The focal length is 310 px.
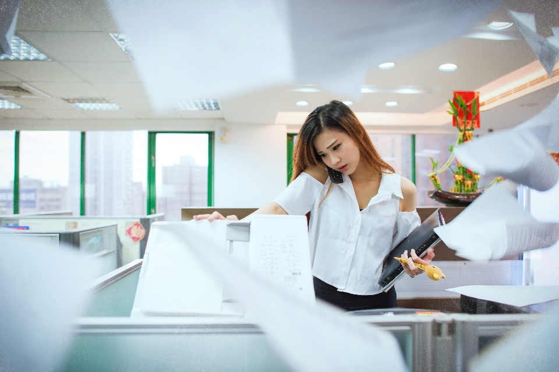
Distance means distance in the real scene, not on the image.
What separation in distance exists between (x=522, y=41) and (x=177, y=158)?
0.64 meters

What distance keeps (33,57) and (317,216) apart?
0.59m

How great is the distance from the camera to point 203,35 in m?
0.45

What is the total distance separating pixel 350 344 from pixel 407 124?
5.54ft

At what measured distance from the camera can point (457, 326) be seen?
0.41 m

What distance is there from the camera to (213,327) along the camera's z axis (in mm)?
389

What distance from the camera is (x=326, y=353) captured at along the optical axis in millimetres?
373

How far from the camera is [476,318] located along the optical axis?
42 centimetres

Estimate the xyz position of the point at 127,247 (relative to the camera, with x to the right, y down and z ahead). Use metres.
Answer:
(-1.06, 0.43, 2.14)

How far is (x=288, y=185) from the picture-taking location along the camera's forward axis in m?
0.75

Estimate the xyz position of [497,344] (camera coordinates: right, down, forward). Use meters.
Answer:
(0.31, 0.22, 0.43)

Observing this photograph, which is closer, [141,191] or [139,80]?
[139,80]

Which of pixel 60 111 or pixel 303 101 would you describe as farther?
pixel 303 101

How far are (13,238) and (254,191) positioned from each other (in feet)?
11.3

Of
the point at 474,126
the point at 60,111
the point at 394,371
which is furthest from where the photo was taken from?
the point at 474,126

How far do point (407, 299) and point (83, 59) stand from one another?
147 cm

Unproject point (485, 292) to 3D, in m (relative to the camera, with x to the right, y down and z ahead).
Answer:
(0.36, 0.19, 0.54)

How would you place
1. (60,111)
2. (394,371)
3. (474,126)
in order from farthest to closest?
(474,126) → (60,111) → (394,371)

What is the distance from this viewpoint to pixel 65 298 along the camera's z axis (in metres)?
0.42

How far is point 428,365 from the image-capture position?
406 mm

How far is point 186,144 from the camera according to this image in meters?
0.60

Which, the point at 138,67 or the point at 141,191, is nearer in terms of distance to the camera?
the point at 138,67

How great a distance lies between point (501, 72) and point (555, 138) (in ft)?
0.52
